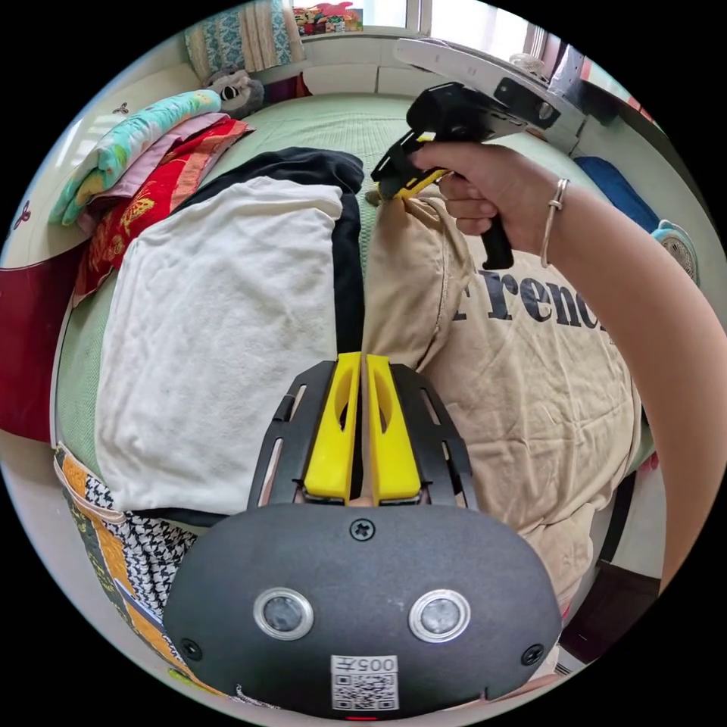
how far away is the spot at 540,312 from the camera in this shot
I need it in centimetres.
24.3 cm
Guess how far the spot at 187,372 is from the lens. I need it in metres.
0.157 m
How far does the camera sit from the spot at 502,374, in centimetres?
22.6 cm
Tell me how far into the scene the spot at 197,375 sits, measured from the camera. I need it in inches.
6.2 in
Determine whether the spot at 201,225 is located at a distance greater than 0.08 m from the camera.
yes
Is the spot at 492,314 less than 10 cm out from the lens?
no
